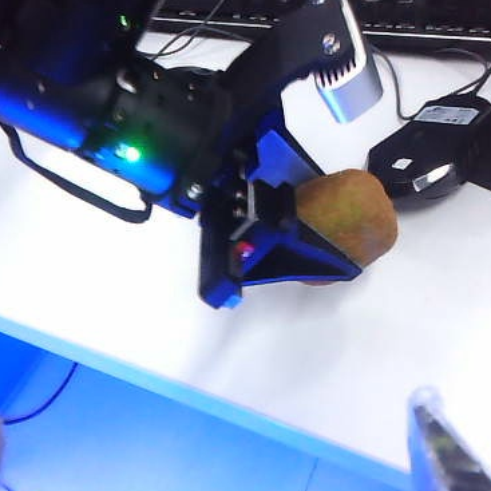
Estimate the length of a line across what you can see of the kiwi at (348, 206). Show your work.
True size ≈ 5.8 cm
Edge pixels: (313, 179), (394, 242)
Apparent size = √((394 − 313)² + (242 − 179)²) = 103 px
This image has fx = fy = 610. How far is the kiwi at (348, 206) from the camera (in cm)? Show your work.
Depth = focal length × true size / apparent size = 610 × 5.8 / 103 = 34.3 cm
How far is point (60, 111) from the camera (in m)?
0.253
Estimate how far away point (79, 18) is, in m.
0.232
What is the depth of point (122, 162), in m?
0.272
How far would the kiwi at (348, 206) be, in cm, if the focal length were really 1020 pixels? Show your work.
Depth = focal length × true size / apparent size = 1020 × 5.8 / 103 = 57.4 cm
